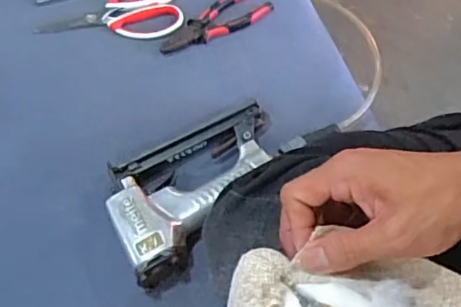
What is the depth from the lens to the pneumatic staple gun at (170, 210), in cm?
55.7
